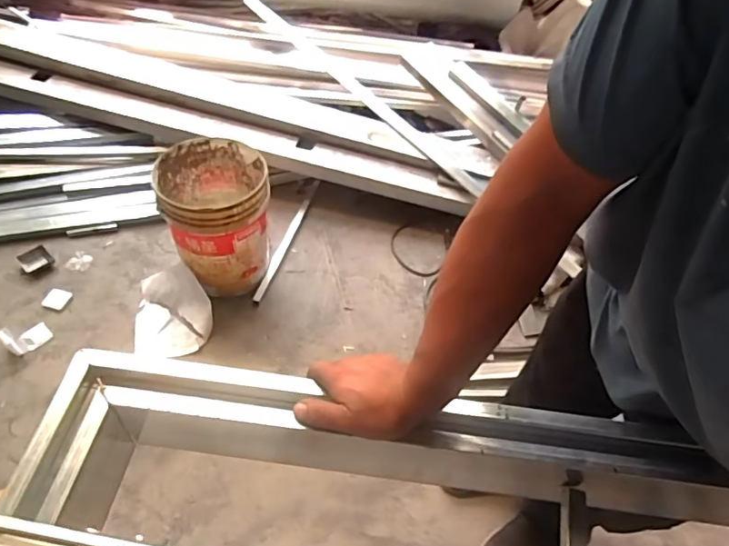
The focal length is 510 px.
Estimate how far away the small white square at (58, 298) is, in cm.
155.5
